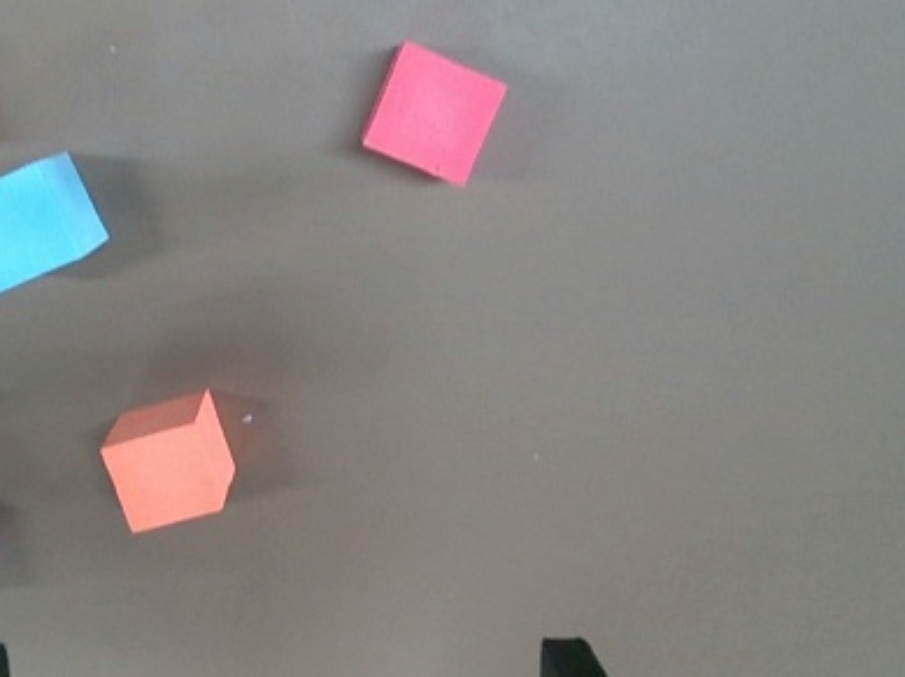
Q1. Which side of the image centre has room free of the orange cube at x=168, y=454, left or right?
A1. right

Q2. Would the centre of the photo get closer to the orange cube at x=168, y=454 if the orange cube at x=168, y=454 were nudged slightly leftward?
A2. no

